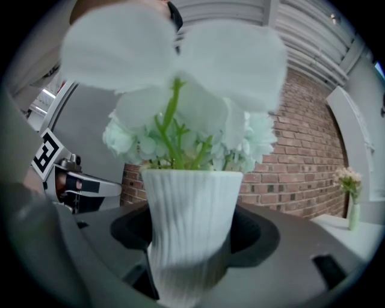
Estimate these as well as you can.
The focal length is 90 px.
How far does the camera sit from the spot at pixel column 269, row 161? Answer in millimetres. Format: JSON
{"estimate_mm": 443}
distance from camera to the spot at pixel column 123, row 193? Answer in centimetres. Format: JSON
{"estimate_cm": 58.8}
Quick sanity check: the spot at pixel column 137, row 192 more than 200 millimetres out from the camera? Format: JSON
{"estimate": true}
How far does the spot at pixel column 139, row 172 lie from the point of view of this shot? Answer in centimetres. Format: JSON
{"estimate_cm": 59.7}
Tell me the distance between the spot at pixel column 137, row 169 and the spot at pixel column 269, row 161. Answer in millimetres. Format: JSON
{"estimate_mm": 887}
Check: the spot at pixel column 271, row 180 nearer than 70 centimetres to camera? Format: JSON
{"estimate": true}
